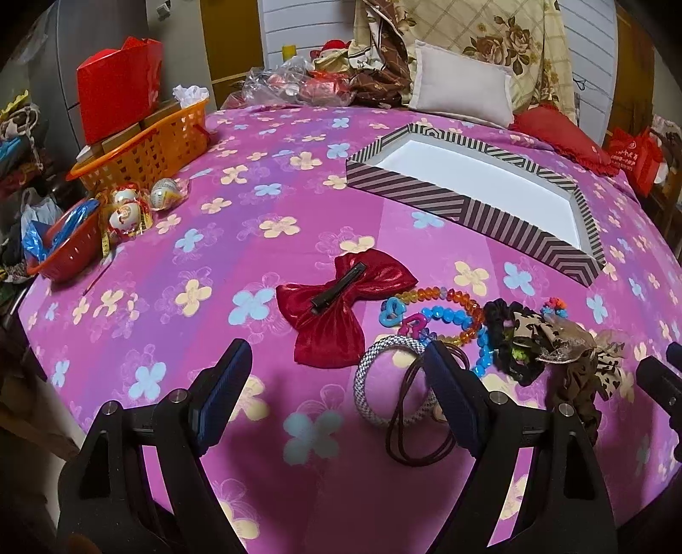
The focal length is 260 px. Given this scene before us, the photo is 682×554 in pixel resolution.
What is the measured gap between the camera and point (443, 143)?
1.302 feet

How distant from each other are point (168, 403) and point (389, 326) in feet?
0.502

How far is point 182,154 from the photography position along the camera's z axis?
1.374ft

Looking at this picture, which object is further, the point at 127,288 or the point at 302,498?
the point at 127,288

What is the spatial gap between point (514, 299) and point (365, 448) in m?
0.175

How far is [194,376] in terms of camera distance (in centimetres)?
16.4

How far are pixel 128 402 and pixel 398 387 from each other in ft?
0.686

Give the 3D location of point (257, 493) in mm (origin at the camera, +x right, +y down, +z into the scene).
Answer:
(-48, 127, 112)

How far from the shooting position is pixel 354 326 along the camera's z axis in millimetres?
181

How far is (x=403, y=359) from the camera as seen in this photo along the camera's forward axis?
0.169 m

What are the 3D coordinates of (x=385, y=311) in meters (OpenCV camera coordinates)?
(0.035, 0.023, 0.189)

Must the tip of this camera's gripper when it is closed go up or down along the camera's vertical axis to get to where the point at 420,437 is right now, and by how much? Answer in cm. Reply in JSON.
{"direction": "down", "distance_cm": 6.1}

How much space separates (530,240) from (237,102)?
3.377 ft

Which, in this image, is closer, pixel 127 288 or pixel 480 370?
pixel 480 370

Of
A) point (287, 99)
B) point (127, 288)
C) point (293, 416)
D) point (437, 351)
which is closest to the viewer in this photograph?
point (437, 351)

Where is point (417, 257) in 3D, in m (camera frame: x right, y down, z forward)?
(0.073, -0.020, 0.233)

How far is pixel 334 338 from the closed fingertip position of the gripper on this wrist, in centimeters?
4.2

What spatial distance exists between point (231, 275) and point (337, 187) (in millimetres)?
176

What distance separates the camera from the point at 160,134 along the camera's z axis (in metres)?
0.339

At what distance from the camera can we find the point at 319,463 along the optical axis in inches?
4.97

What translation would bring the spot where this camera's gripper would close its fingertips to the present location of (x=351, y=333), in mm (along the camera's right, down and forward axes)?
(10, 2, 46)

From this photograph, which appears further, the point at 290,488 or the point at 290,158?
the point at 290,158

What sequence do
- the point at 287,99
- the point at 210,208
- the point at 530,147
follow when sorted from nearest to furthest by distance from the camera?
the point at 210,208, the point at 530,147, the point at 287,99

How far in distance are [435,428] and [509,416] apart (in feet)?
0.299

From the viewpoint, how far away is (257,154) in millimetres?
429

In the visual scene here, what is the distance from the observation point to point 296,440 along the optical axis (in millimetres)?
136

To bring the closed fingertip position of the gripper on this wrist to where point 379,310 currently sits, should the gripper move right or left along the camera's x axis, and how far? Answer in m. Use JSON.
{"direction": "right", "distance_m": 0.032}
